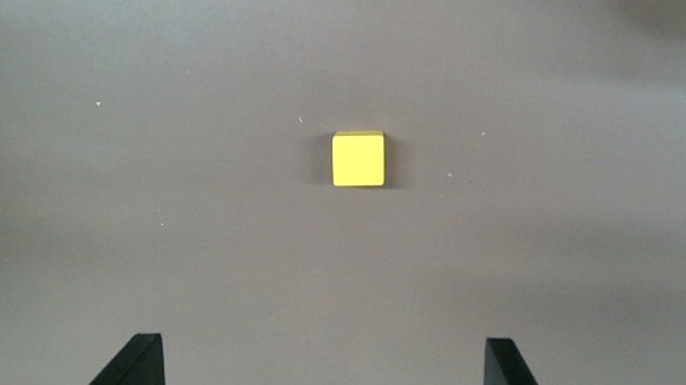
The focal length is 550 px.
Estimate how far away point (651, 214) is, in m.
0.57
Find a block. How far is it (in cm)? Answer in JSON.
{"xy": [357, 149], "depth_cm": 52.9}
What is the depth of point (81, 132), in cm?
59.5
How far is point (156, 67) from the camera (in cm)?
58.0
